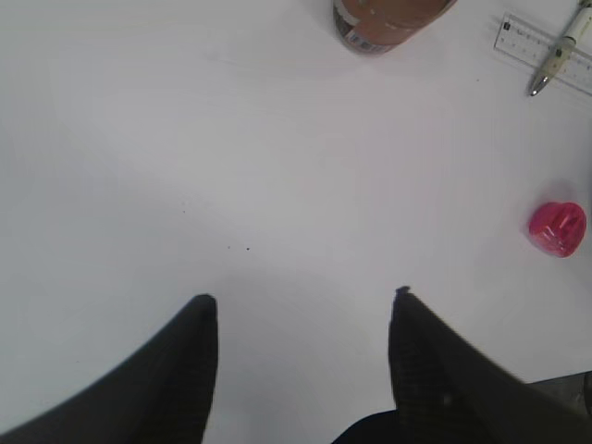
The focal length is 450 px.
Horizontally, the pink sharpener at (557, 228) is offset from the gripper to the right.
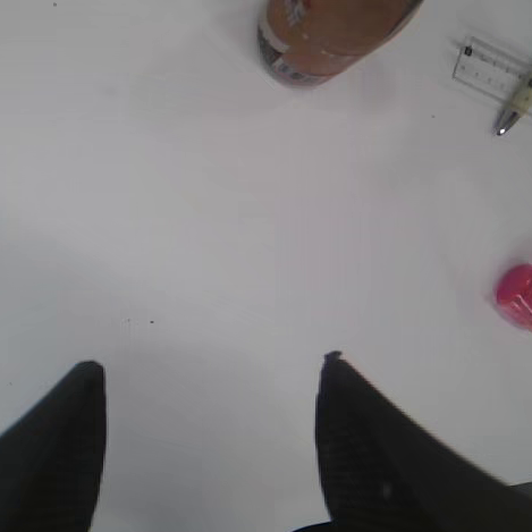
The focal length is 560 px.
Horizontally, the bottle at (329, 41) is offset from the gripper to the right.
